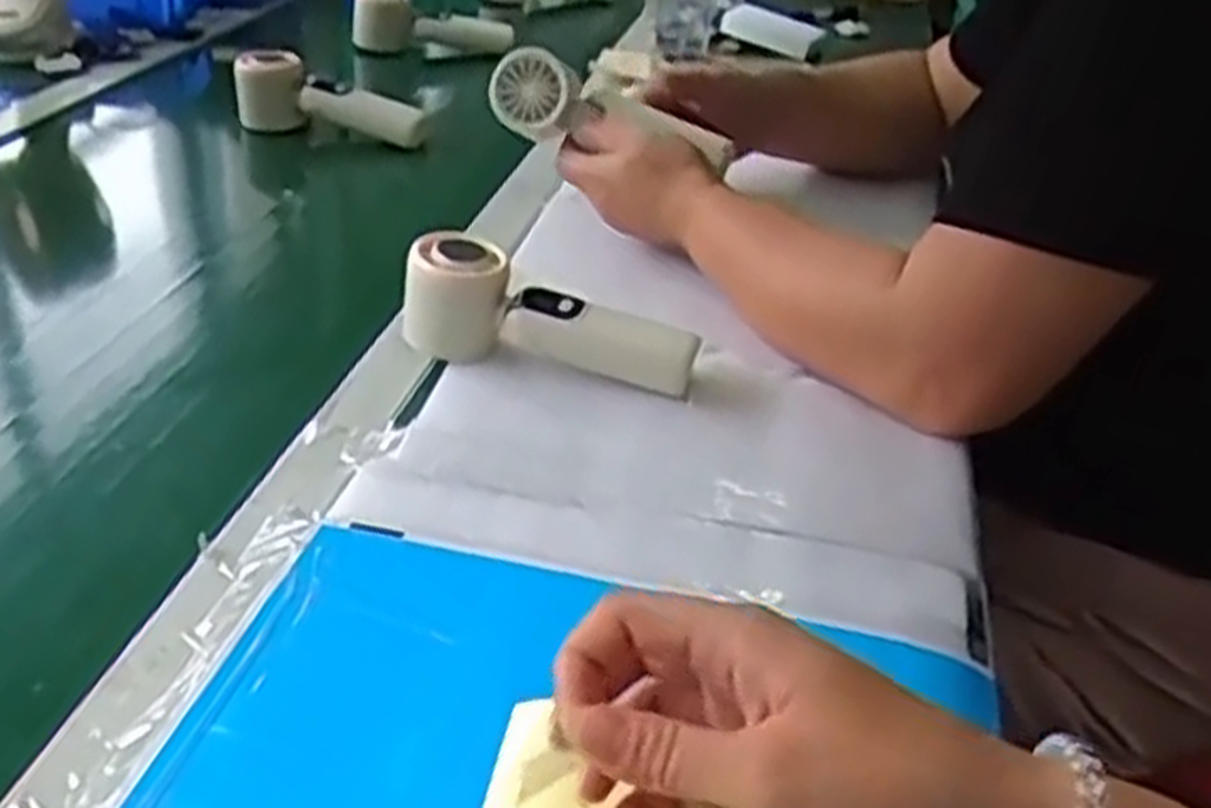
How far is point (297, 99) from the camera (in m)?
0.987
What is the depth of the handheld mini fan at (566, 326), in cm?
66.0
